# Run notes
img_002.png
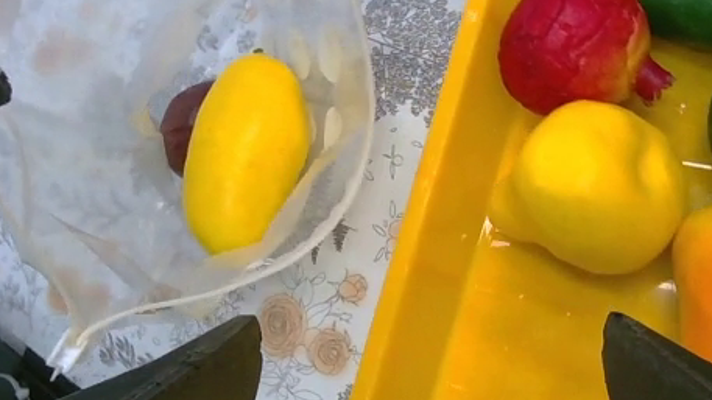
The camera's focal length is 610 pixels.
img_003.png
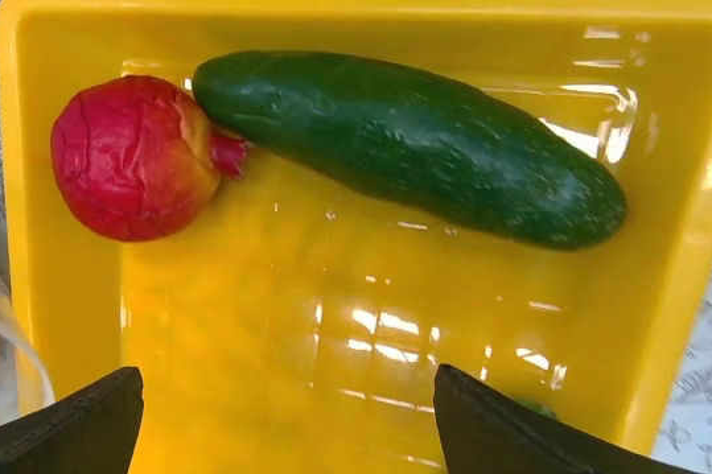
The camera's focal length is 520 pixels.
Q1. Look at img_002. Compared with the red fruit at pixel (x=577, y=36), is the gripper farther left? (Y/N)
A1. Y

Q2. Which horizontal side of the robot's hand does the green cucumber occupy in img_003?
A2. Right

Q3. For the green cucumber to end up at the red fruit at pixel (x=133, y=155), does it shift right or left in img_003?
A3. Left

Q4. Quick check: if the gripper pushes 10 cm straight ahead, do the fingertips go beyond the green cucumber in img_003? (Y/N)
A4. Y

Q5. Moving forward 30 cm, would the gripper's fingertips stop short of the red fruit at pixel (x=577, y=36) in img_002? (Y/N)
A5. N

